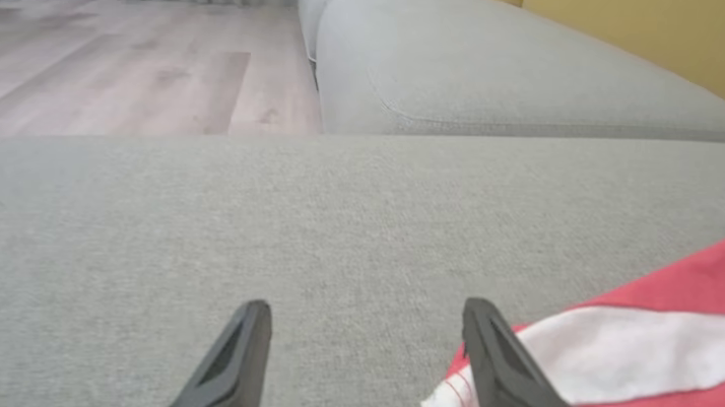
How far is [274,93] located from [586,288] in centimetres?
166.2

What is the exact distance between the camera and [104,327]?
0.630ft

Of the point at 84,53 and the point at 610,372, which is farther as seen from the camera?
the point at 84,53

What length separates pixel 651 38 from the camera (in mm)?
991

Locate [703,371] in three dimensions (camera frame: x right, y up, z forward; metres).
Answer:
(0.123, -0.060, 0.169)

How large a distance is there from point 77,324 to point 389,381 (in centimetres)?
12.7

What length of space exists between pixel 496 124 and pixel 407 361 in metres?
0.470

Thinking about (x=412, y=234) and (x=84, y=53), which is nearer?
(x=412, y=234)

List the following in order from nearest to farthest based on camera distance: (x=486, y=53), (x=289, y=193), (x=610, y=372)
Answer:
(x=610, y=372), (x=289, y=193), (x=486, y=53)

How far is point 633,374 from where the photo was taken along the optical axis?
0.546 ft

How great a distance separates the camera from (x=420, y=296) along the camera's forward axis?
216 mm

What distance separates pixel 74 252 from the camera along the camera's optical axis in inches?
9.29

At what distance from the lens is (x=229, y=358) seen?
8.7cm

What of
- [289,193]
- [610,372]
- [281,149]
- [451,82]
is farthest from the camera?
[451,82]

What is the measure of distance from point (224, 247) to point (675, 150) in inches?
14.83

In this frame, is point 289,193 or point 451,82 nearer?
point 289,193

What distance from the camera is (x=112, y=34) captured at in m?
2.478

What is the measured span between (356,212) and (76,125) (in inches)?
54.92

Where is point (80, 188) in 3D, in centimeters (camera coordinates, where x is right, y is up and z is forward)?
(-16.8, 0.9, 29.9)

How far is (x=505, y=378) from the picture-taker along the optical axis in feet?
0.263

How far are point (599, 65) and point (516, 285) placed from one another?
66.4 cm

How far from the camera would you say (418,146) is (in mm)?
387

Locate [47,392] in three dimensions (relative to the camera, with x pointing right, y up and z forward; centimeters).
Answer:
(-11.1, -6.6, 16.4)
